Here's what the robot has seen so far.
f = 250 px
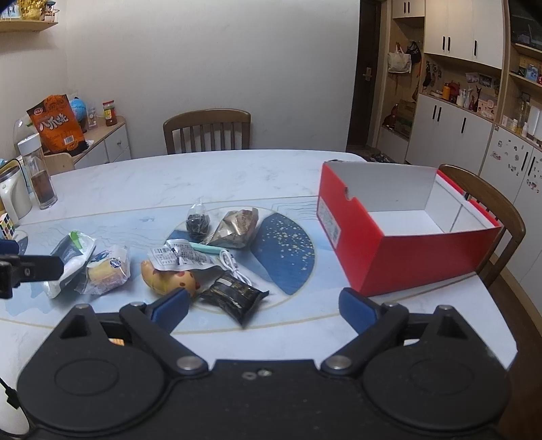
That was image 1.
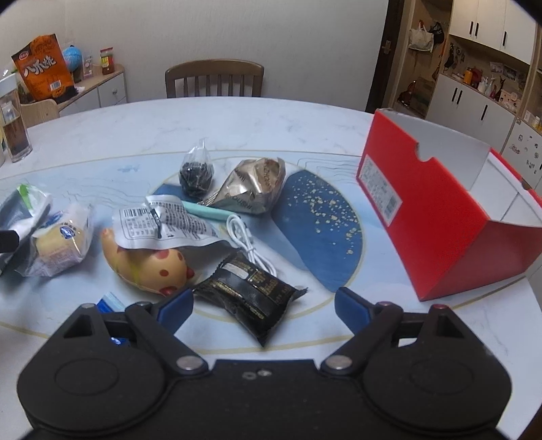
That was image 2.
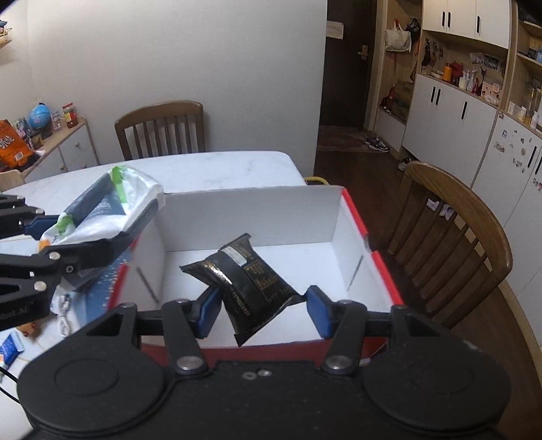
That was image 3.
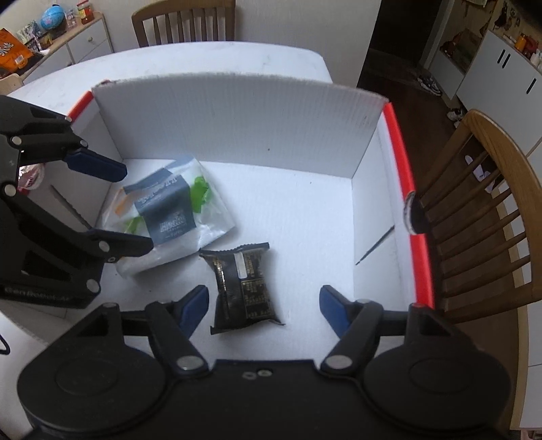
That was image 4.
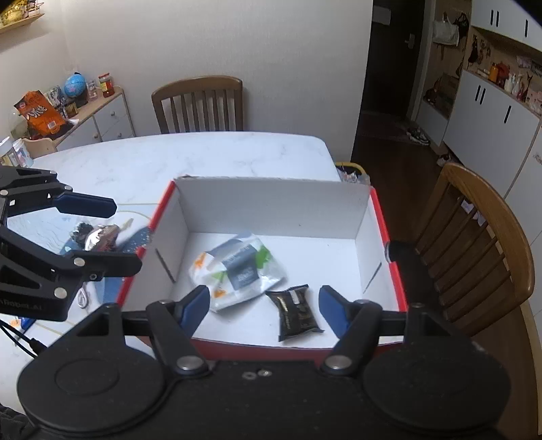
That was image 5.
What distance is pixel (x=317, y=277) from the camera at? about 34.8 centimetres
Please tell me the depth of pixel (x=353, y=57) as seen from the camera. about 94.6 centimetres
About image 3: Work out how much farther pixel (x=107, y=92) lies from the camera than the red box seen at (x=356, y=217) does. about 67.5 centimetres
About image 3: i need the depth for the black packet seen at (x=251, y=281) about 13.5 centimetres
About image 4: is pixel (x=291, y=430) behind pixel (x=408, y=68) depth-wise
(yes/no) no
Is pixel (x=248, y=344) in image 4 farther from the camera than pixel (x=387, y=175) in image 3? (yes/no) no
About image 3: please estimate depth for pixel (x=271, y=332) about 29.3 centimetres
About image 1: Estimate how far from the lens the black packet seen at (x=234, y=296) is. about 28.6 centimetres
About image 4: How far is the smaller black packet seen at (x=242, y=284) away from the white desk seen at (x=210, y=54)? about 44.8 centimetres
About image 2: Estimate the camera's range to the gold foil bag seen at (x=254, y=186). about 23.4 centimetres
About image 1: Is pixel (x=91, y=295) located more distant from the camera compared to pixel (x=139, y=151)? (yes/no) no
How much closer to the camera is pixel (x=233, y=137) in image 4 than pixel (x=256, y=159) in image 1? 46.3 centimetres
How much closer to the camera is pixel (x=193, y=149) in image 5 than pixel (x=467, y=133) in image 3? 70.3 centimetres
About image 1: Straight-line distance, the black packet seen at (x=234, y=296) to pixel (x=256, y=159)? about 49.5 centimetres
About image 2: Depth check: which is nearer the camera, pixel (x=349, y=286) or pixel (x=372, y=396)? pixel (x=372, y=396)
